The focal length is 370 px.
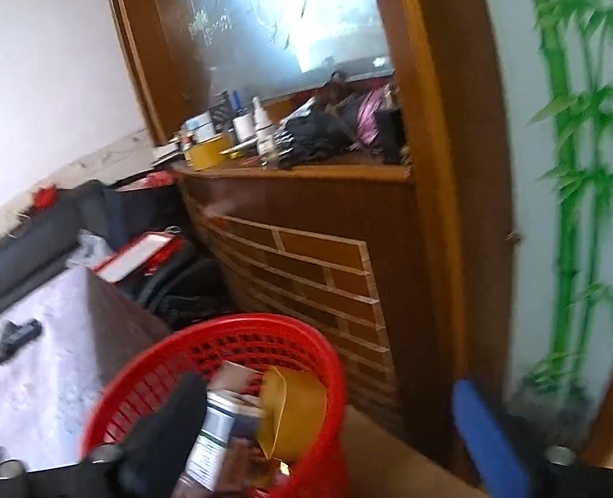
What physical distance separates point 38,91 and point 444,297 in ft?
6.435

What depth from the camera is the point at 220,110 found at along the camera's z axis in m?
0.844

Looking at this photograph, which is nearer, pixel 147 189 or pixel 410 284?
pixel 410 284

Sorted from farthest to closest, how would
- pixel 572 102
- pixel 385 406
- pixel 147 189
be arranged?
pixel 147 189, pixel 385 406, pixel 572 102

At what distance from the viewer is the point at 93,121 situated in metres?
1.563

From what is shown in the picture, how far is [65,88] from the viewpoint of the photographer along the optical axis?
1434 mm

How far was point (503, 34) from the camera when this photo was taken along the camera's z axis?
1.084ft

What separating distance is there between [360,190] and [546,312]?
0.327m

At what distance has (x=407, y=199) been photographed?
41.2 cm

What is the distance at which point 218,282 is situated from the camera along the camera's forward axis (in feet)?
4.015

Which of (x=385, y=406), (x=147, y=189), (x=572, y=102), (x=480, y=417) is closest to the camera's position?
(x=480, y=417)

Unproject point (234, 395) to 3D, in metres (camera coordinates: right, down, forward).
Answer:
(-0.062, 0.121, 0.290)

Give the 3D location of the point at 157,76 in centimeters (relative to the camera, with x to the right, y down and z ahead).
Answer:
(-57.5, -66.8, 123.7)

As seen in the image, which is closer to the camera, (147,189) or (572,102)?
(572,102)

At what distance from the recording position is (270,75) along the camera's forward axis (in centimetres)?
76.5

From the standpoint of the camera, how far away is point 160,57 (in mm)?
1218

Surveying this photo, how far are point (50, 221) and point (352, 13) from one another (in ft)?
4.993

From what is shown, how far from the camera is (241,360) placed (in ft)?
1.082

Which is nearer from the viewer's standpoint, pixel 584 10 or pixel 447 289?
pixel 584 10

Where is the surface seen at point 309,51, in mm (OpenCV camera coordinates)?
(0, -369, 623)

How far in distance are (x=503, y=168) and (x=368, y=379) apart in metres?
0.490

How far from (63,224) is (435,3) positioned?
1.640m

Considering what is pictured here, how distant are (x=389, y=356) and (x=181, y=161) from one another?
84.2 centimetres
